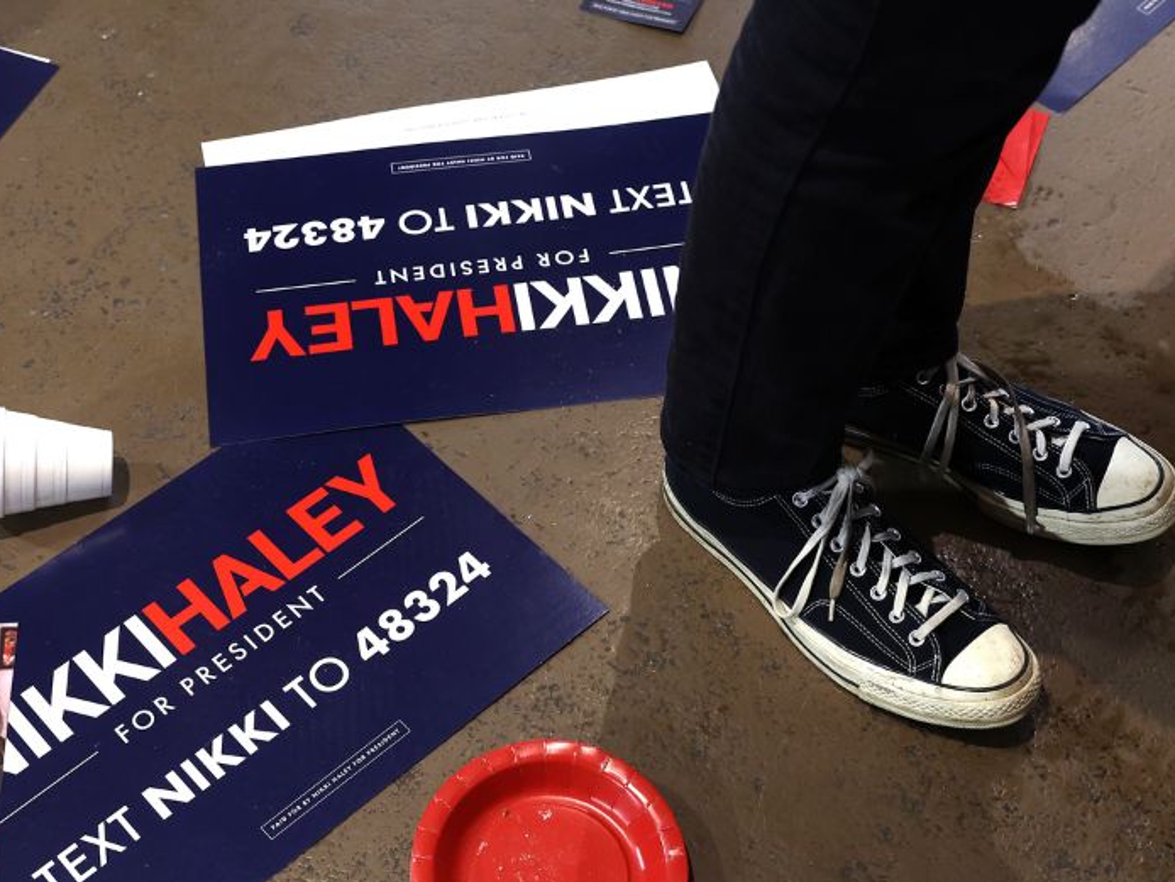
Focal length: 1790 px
the black sneaker at (866, 598) size along longest axis (cm) = 26.3
the red paper plate at (549, 870) ↔ the black sneaker at (866, 598) distance (cm) = 25.4
grip width for the black sneaker at (866, 598) (cm) = 9.5
sensor-to-black sneaker at (866, 598) distance (cm) = 108.8
